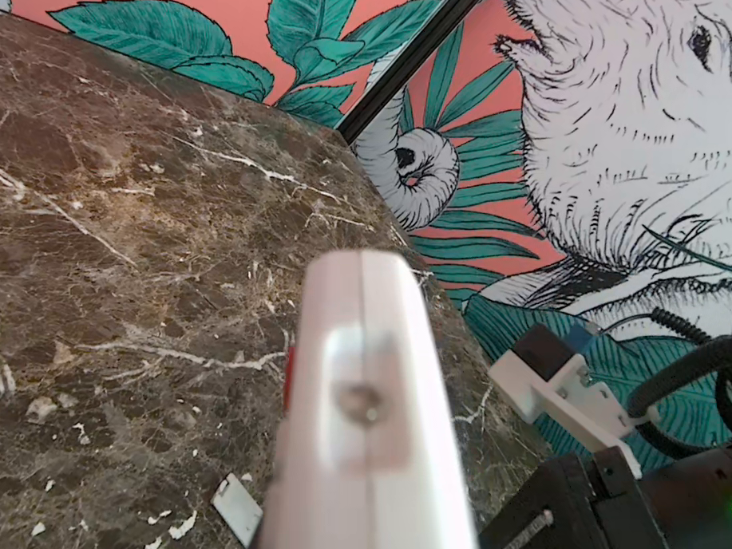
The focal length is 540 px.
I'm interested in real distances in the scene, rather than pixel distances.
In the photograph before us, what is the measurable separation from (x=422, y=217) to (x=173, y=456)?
0.661m

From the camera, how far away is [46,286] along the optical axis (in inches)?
13.71

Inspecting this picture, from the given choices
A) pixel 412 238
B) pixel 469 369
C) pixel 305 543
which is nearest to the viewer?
pixel 305 543

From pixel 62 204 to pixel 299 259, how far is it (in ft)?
0.824

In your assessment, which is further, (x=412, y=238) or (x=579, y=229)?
(x=412, y=238)

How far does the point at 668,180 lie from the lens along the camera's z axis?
734 millimetres

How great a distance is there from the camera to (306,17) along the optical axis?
743 mm

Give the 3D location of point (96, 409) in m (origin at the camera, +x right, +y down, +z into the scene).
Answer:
(-0.162, 0.074, 0.329)

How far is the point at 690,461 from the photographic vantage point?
26.9 cm

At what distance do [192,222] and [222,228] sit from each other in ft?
0.116

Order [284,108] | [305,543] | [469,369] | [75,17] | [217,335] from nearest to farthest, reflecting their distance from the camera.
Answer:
[305,543] < [217,335] < [75,17] < [469,369] < [284,108]

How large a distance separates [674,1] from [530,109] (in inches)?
9.11

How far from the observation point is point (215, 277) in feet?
1.555

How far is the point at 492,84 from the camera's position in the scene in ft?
2.837

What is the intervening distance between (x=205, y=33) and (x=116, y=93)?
0.192 metres

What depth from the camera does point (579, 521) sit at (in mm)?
247

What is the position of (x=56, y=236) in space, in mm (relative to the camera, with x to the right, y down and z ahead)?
(-220, -27, 374)

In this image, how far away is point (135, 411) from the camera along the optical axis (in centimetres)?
34.7

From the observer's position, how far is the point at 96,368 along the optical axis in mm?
343

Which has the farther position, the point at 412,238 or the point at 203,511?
the point at 412,238

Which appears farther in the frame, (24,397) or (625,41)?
(625,41)

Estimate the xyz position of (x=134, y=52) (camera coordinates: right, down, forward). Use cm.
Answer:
(-28.8, -25.9, 63.0)

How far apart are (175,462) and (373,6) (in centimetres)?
68.7
